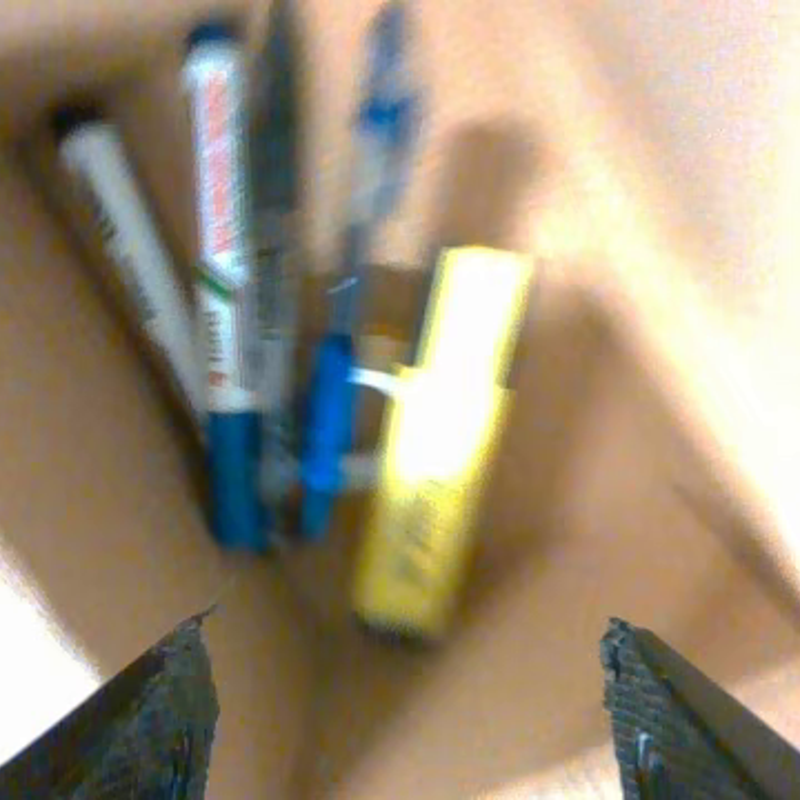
Is the yellow highlighter located at [450, 392] more than 0.06 m wide, edge to edge? Yes or no?

no

Please estimate the real-world length of the yellow highlighter located at [450, 392], taking its longest visible dimension. Use meters. Just the number.

0.12

Camera-to-yellow highlighter located at [450, 392] range, in meters? Just the number.

0.20

